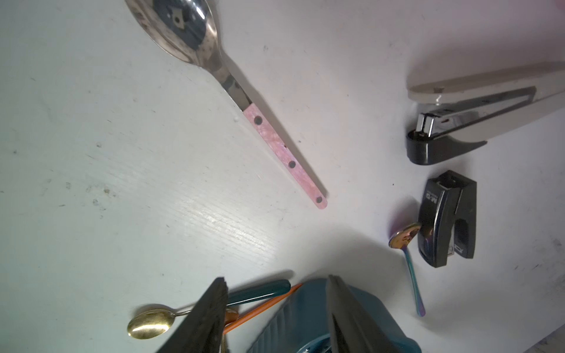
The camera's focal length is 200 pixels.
Question: A lid slides in horizontally and hides the black stapler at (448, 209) only after hiding the blue handle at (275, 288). From which side of the image does it enter: right or left?
A: left
B: right
Answer: A

Question: Which way would a fan aimed from the blue handle at the black stapler push the air, right or left as seen by the camera?
A: right
B: left
Answer: A

